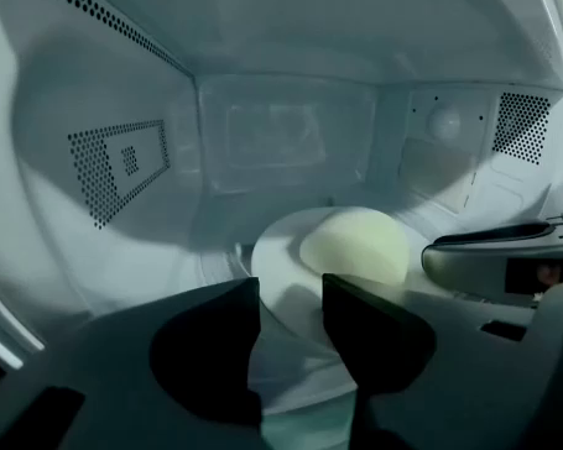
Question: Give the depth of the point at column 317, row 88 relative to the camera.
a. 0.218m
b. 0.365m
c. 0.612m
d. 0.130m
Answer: a

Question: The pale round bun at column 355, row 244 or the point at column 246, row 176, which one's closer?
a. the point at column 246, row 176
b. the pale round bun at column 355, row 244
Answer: b

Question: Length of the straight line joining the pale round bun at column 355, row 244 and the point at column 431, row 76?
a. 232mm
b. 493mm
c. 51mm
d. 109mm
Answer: a

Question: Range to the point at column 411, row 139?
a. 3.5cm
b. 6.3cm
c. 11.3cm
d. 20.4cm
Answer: d

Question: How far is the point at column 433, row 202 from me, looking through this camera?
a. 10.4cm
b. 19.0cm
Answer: b

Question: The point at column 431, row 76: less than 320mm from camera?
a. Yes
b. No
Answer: a

